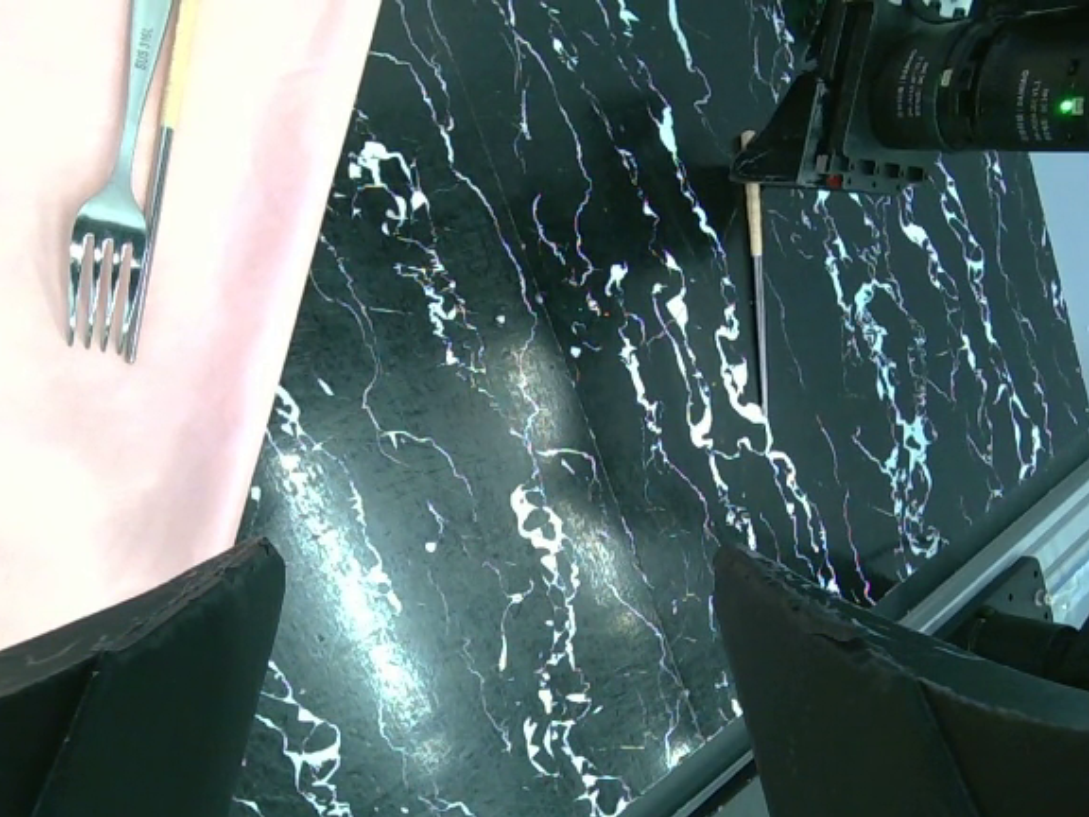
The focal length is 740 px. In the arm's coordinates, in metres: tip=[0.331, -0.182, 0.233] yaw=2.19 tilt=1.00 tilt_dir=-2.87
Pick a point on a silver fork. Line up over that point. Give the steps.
Silver fork: pixel (118, 180)
Going straight down, the gripper lands at: (287, 520)
Offset right in the image ≈ -0.076 m
Offset up in the image ≈ 0.144 m
Image right, in the arm's axes = (cos(yaw), sin(yaw)) = (cos(2.19), sin(2.19)) = (-0.580, 0.814)
Image up, in the arm's axes = (-sin(yaw), cos(yaw)) = (-0.814, -0.580)
Move = offset right * image right + offset up * image up = -0.076 * (-0.580, 0.814) + 0.144 * (-0.814, -0.580) = (-0.073, -0.145) m
Target = tip + move = (0.331, -0.182) + (-0.073, -0.145) = (0.258, -0.327) m
Length of the move = sqrt((-0.073)^2 + (-0.145)^2) = 0.162 m
Lined up to begin with (within 0.02 m)? 0.162 >= 0.02, so no
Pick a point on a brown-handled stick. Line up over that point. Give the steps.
Brown-handled stick: pixel (171, 104)
Going straight down, the gripper lands at: (287, 520)
Offset right in the image ≈ -0.057 m
Offset up in the image ≈ 0.182 m
Image right, in the arm's axes = (cos(yaw), sin(yaw)) = (cos(2.19), sin(2.19)) = (-0.580, 0.814)
Image up, in the arm's axes = (-sin(yaw), cos(yaw)) = (-0.814, -0.580)
Move = offset right * image right + offset up * image up = -0.057 * (-0.580, 0.814) + 0.182 * (-0.814, -0.580) = (-0.115, -0.152) m
Target = tip + move = (0.331, -0.182) + (-0.115, -0.152) = (0.216, -0.334) m
Length of the move = sqrt((-0.115)^2 + (-0.152)^2) = 0.191 m
Lined up to begin with (within 0.02 m)? 0.191 >= 0.02, so no
